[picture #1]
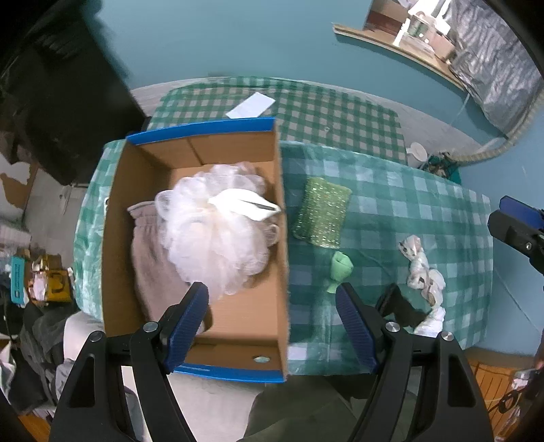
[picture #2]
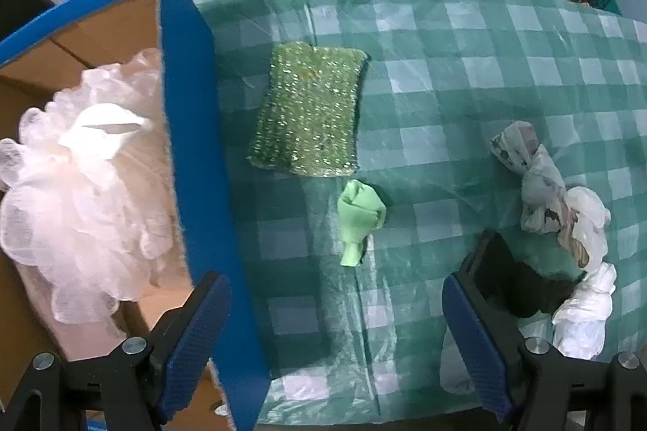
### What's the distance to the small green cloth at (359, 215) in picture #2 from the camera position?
approximately 23.2 cm

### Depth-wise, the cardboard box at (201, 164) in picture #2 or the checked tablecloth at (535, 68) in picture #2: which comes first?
the cardboard box

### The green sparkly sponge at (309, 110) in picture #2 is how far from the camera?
approximately 25.6 cm

